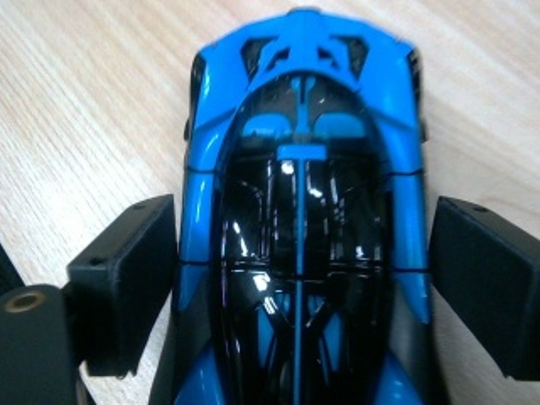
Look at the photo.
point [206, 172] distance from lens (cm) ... 8.8
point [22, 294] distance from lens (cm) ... 6.0
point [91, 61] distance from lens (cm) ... 14.3
